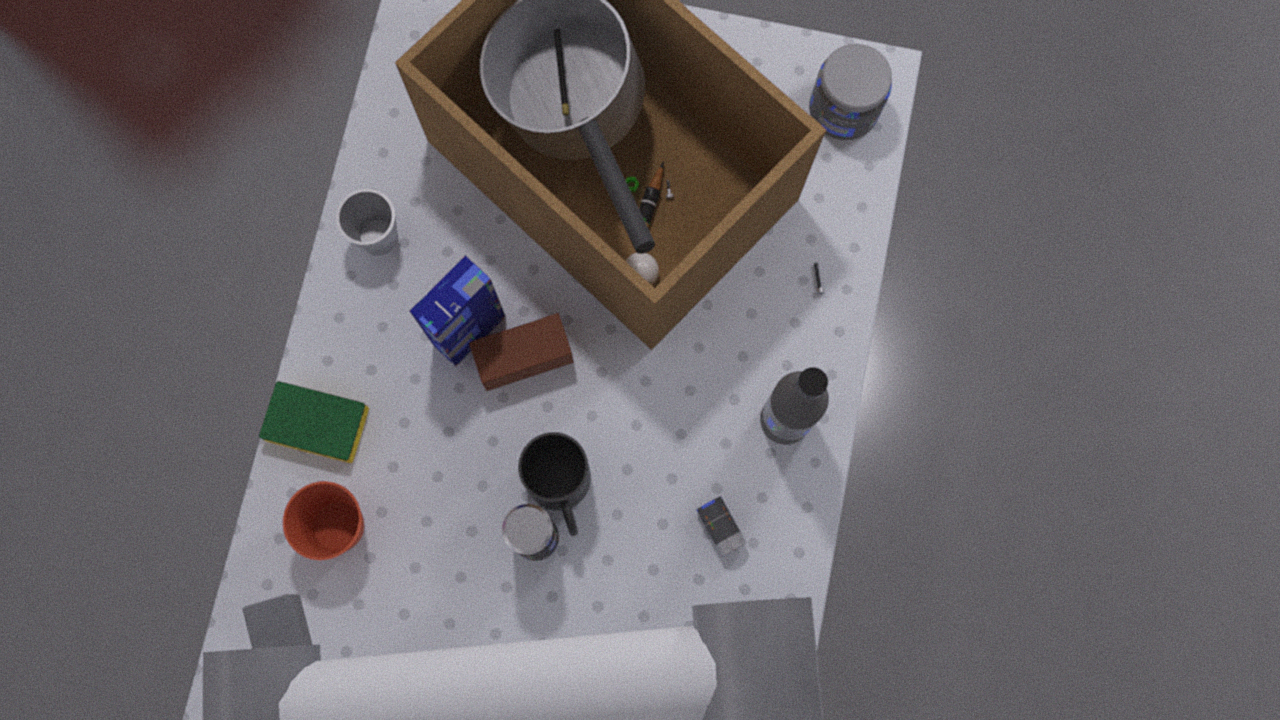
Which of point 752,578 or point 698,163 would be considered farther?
point 698,163

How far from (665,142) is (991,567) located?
1054 millimetres

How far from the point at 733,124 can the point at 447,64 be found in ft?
1.099

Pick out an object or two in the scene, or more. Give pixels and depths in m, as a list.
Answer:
- box (459, 310): 1.327 m
- bottle (795, 406): 1.301 m

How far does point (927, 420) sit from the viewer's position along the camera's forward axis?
2.218m

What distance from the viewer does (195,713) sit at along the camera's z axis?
1398 millimetres

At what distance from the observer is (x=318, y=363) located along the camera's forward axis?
1482mm

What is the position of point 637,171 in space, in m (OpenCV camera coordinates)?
(-0.003, -0.230, 1.532)

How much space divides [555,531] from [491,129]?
0.509 meters

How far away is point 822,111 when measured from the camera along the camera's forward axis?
4.913 feet

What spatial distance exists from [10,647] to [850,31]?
185.1cm

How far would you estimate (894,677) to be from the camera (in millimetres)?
2125

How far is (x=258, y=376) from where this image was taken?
2.226 meters

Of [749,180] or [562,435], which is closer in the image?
[562,435]

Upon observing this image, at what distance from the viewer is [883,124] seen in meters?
1.550

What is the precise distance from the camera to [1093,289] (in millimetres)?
2270

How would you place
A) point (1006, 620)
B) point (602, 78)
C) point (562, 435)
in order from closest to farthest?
point (562, 435)
point (602, 78)
point (1006, 620)

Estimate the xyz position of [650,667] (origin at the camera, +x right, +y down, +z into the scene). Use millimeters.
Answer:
(6, 190, 775)
